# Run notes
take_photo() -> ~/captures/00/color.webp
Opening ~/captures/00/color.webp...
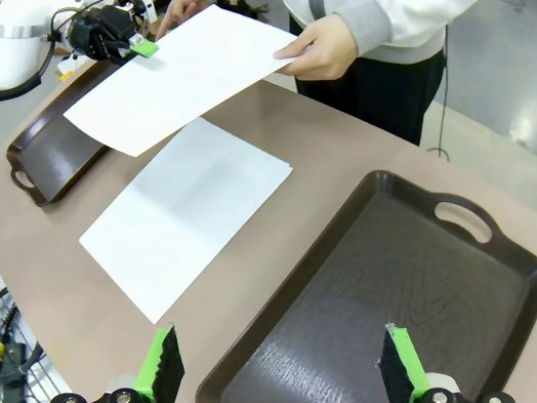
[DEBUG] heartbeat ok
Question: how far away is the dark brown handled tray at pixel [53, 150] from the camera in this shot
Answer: 68.5 centimeters

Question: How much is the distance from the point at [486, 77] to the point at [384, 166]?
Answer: 177.4 centimeters

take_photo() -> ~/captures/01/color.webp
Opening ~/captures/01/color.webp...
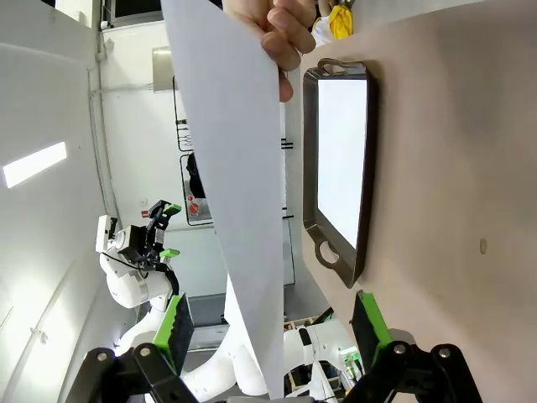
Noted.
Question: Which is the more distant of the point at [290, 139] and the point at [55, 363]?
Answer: the point at [290, 139]

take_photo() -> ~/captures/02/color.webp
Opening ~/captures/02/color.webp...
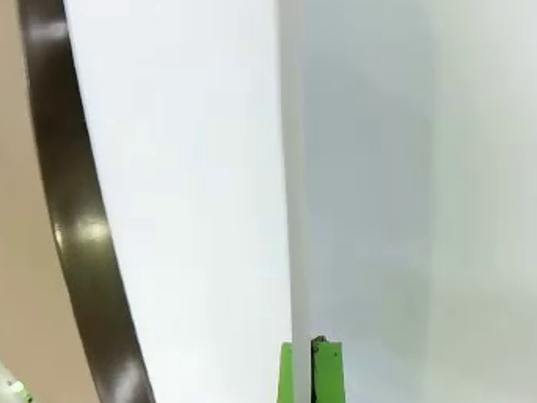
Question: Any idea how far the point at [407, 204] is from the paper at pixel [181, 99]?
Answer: 9.3 centimeters

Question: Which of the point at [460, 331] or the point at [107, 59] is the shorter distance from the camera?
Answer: the point at [460, 331]

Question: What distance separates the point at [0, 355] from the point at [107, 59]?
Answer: 55.3 centimeters

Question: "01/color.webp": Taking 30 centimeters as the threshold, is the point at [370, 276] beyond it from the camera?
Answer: yes

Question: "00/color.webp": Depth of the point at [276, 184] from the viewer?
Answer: 53.5 centimeters

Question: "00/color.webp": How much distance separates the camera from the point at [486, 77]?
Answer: 177.1 centimeters

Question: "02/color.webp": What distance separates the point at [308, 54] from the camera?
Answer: 16.0 centimeters

